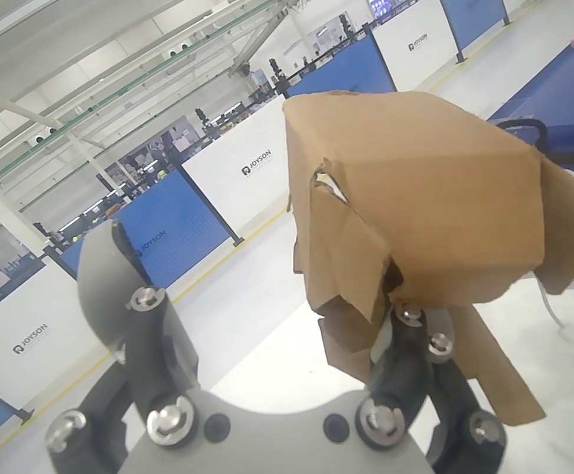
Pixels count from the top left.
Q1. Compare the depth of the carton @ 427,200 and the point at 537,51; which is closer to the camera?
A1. The carton @ 427,200 is closer.

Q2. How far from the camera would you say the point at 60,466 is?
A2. 6cm, roughly.

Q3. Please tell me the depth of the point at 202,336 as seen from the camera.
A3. Around 227cm.

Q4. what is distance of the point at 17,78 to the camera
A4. 360cm or so.

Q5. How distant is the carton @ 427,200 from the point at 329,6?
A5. Close to 695cm.

